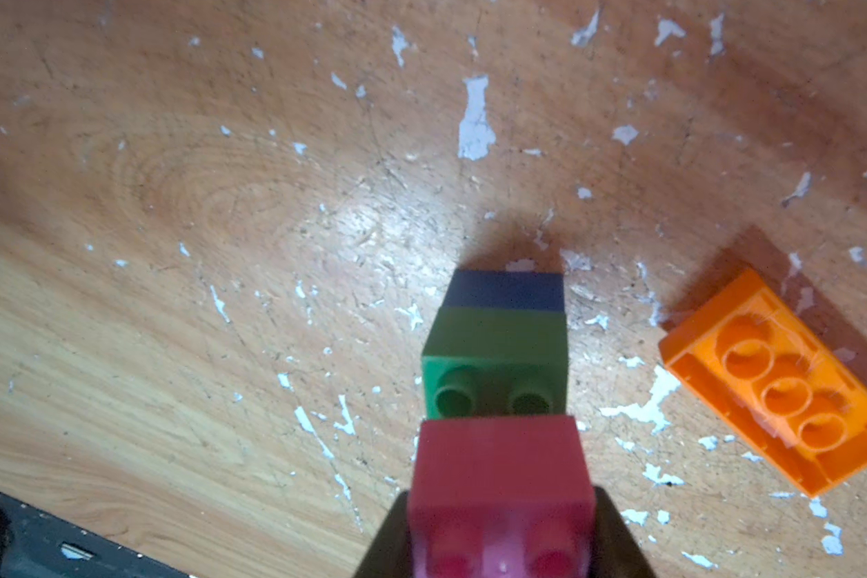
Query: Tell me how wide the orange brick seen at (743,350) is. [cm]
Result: My estimate is 3.2 cm.
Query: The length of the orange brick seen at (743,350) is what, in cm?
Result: That's around 6.5 cm.
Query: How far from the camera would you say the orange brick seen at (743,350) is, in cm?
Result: Approximately 12.2 cm.
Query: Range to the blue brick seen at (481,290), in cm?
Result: Looks like 12.4 cm.
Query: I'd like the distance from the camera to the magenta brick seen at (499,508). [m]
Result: 0.075 m, roughly.
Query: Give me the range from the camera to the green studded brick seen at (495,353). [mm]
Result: Estimated at 101 mm.
